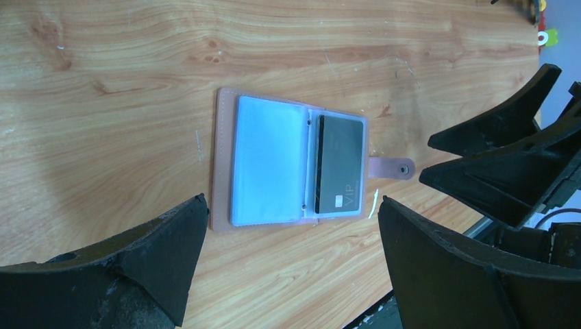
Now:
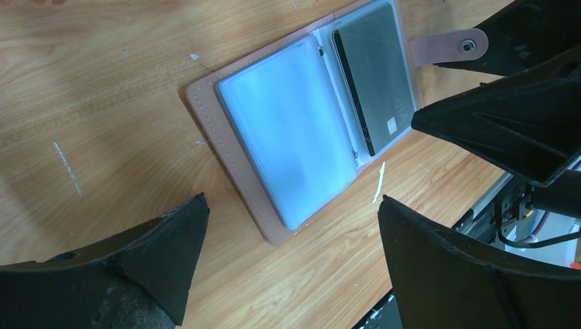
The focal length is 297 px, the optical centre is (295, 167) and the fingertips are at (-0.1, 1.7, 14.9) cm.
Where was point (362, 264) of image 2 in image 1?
[358, 267]
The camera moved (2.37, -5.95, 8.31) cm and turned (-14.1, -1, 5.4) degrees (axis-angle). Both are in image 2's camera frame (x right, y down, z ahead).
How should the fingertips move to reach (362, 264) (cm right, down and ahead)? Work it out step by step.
Match in image 1: (358, 267)
Lens distortion: small
Corrected for the turn = (358, 267) rotated by (14.1, 1, -5.4) degrees = (366, 185)
Shift in y = 185 − 264 = -79 px
Pixels from centre = 185 − 167 = 18 px
Depth = (focal length × move down − pixels from centre × move ahead) ÷ shift = (297 × (-5.95) − 18 × 8.31) ÷ (-79) = (-1767.15 − 149.58) ÷ (-79) = -1916.73 ÷ (-79) = 24.3 cm
Right of the camera = (x − centre x) × depth ÷ focal length = (362 − 295) × 24.3 ÷ 297 = 5.5 cm
Down from the camera = (y − centre y) × depth ÷ focal length = (264 − 167) × 24.3 ÷ 297 = 7.9 cm
Offset = (right, down, depth) − fingertips = (5.5, 7.9, 24.3) − (-0.1, 1.7, 14.9) = (5.6, 6.2, 9.4) cm
Would the fingertips close on that exact spot? no
